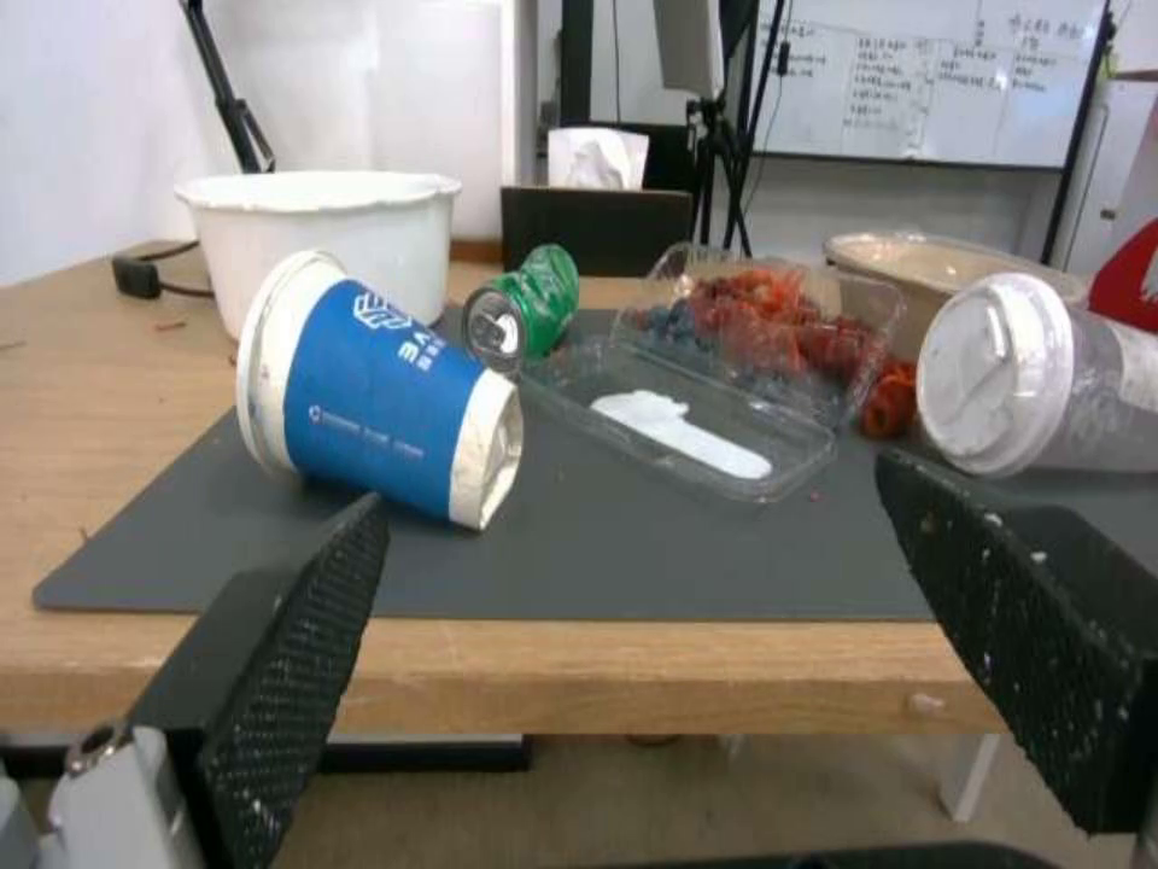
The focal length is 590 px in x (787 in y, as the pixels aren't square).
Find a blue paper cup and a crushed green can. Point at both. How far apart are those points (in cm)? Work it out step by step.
Blue paper cup: at (373, 404), depth ≈ 26.4 cm
Crushed green can: at (526, 314), depth ≈ 41.7 cm
Difference across the image ≈ 7.8 cm
Depth difference = 41.7 - 26.4 = 15.3 cm
Total distance = sqrt(difference across the image^2 + depth difference^2) = sqrt(7.8^2 + 15.3^2) = 17.2 cm
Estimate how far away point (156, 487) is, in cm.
30.5
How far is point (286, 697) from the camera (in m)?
0.079
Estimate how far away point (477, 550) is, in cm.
27.0
